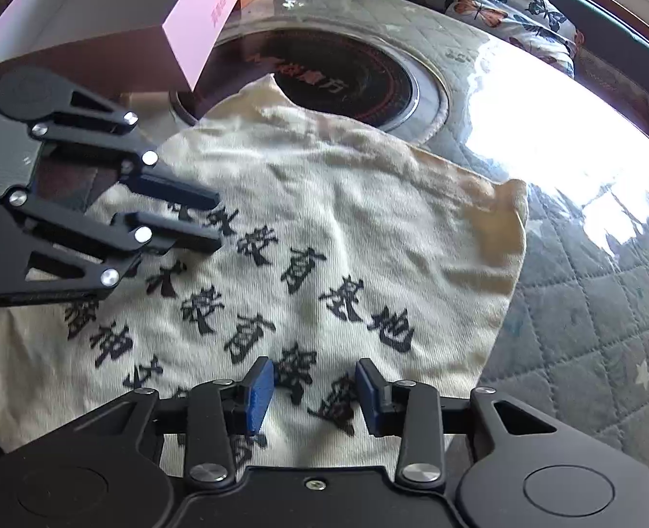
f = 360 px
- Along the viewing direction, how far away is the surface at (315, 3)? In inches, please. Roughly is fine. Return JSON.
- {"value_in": 16}
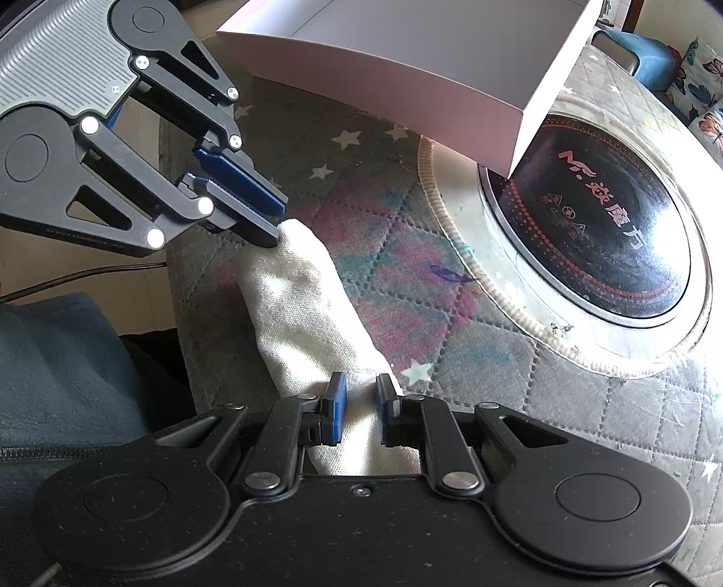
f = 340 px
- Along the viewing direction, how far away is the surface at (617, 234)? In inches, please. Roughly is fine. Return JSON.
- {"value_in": 9}
